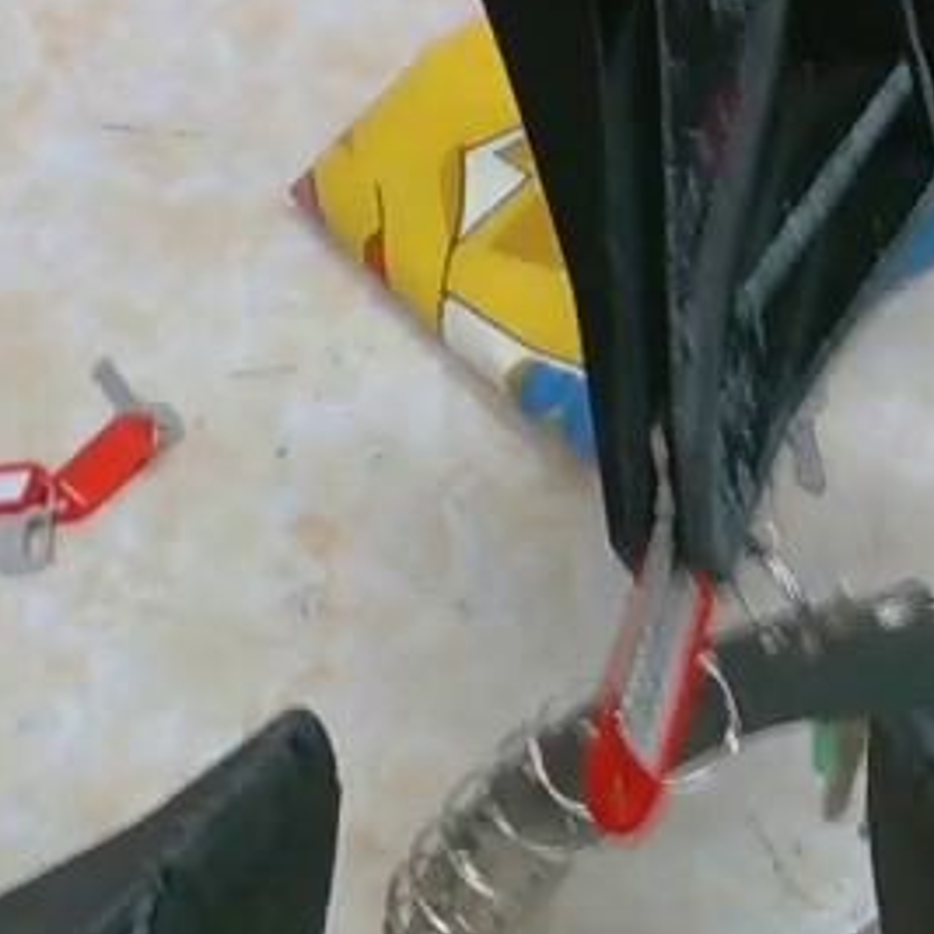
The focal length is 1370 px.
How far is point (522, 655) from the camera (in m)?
0.420
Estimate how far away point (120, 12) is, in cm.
62.0
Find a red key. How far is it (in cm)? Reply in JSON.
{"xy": [12, 484], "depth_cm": 47.0}
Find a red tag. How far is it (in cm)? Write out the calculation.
Location: (641, 711)
Opposite edges: (605, 830), (687, 573)
Size in the image = √((687 − 605)² + (830 − 573)²) = 270 px
Physical size ≈ 3.7 cm
Depth = focal length × physical size / size in the image = 1370 × 3.7 / 270 = 18.8 cm
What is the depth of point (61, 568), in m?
0.455
